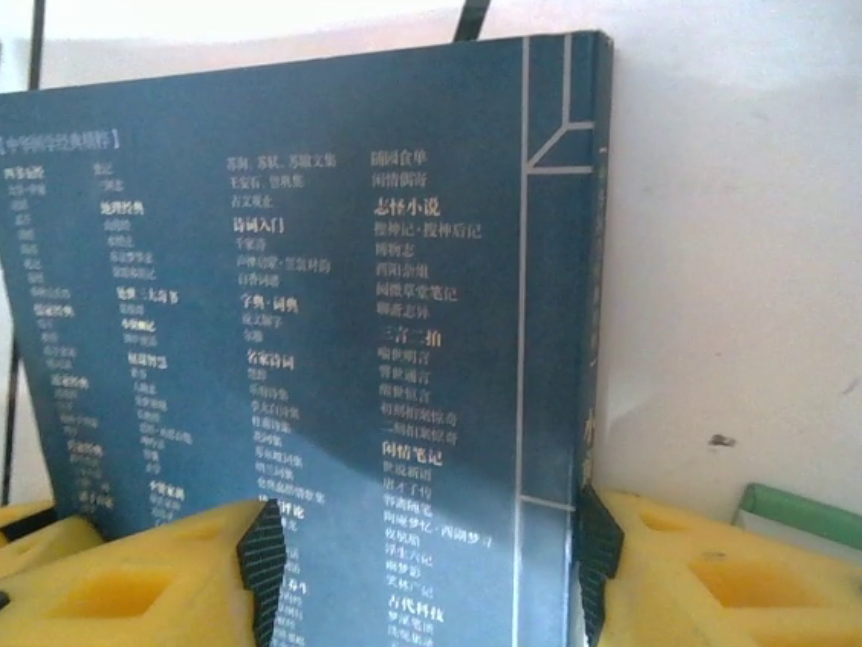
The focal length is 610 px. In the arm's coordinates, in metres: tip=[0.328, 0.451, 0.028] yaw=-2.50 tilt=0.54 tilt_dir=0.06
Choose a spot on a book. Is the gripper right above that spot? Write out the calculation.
Book: pixel (301, 283)
Spot straight below the gripper: (439, 514)
Offset right in the picture: about -0.022 m
Offset up in the picture: about 0.037 m
Picture right, in the arm's axes = (cos(yaw), sin(yaw)) = (cos(-2.50), sin(-2.50)) = (-0.801, -0.598)
Picture up, in the arm's axes = (-sin(yaw), cos(yaw)) = (0.598, -0.801)
Move = offset right * picture right + offset up * picture up = -0.022 * (-0.801, -0.598) + 0.037 * (0.598, -0.801) = (0.040, -0.016) m
Goal = tip + move = (0.328, 0.451) + (0.040, -0.016) = (0.368, 0.435) m
Length of the move = sqrt(0.040^2 + (-0.016)^2) = 0.043 m
Lined up (within 0.02 m)? 0.043 >= 0.02, so no
